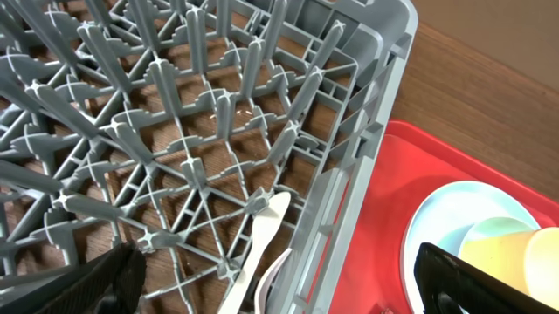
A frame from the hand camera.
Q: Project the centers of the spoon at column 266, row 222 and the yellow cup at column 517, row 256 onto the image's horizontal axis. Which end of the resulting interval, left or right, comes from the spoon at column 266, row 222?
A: left
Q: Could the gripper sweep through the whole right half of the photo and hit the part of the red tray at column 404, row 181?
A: yes
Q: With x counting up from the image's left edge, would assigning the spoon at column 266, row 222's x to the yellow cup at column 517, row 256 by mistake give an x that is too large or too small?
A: too small
